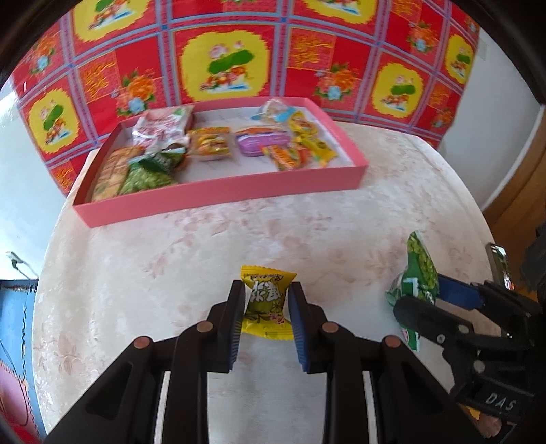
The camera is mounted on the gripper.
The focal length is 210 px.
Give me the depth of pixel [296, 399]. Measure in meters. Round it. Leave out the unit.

0.10

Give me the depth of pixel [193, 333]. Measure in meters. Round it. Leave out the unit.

0.07

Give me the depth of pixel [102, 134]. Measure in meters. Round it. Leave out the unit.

0.22

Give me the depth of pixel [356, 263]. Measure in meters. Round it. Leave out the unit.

0.15

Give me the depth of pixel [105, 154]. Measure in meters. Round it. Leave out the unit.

0.19

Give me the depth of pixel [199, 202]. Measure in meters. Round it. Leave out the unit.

0.17

